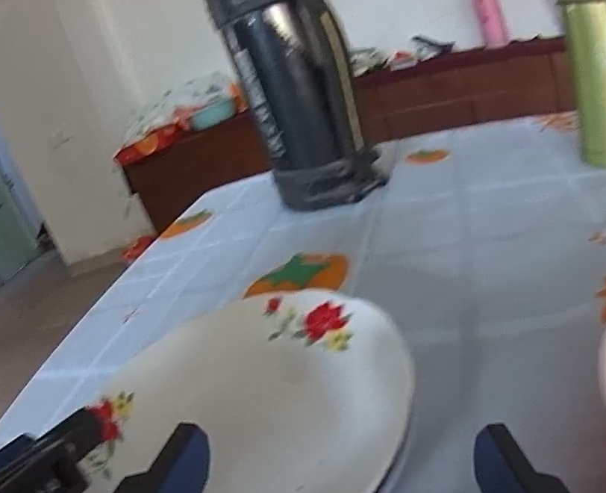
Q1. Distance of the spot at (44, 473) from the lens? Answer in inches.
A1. 4.4 inches

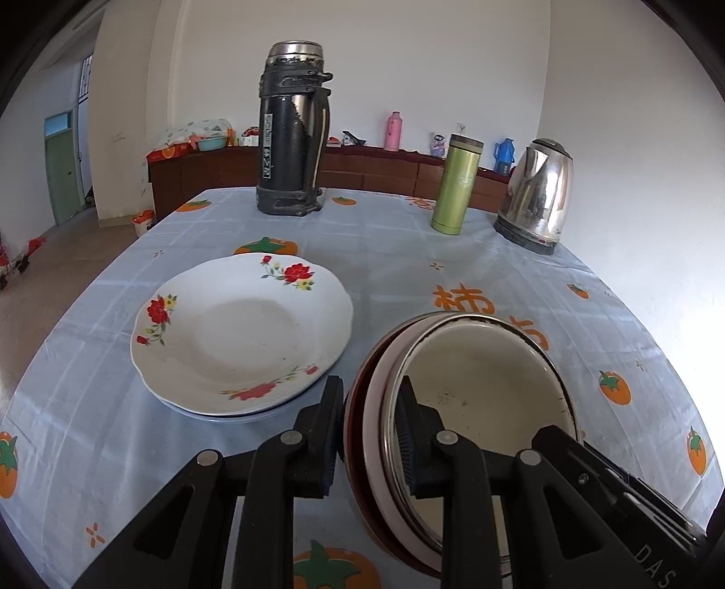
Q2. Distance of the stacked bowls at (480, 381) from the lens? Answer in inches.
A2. 5.4 inches

